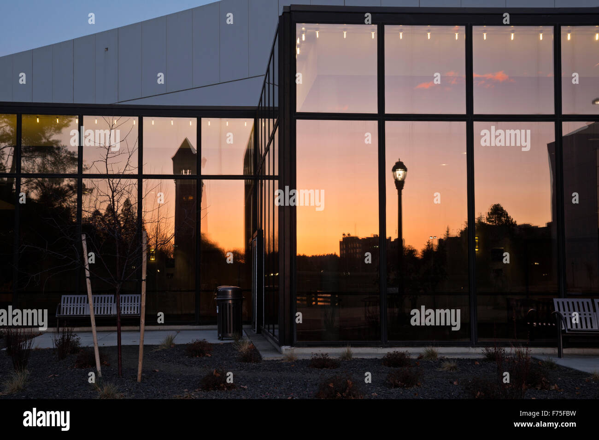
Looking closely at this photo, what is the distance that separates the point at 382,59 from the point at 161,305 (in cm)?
846

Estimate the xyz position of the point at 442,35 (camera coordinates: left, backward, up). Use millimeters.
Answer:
(-2599, -10523, 3363)

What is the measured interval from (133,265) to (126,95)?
876 centimetres

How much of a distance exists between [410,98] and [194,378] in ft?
20.1

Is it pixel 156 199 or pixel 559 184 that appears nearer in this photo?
pixel 559 184

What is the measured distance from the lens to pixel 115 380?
761 cm

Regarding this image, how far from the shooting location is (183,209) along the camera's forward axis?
50.2ft

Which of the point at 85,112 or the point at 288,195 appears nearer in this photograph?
the point at 288,195

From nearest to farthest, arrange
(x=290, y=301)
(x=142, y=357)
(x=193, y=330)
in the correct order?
1. (x=142, y=357)
2. (x=290, y=301)
3. (x=193, y=330)

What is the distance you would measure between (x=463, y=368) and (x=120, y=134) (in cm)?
1073

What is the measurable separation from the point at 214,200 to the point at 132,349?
5390mm

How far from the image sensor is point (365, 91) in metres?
10.4

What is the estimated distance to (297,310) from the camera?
9906mm

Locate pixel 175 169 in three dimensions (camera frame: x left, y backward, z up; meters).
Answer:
(3.29, -15.31, 1.35)

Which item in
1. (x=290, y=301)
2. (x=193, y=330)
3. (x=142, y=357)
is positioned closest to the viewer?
(x=142, y=357)

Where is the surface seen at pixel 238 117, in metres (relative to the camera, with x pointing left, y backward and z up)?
(1.64, -15.59, 2.78)

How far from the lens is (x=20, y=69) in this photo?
75.2 ft

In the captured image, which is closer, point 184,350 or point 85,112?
point 184,350

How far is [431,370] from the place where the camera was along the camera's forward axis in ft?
27.5

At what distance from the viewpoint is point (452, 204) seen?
10.3 meters

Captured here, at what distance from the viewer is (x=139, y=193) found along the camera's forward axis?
15.1 metres

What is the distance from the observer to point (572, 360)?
9312 millimetres

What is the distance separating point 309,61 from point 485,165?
3.69m
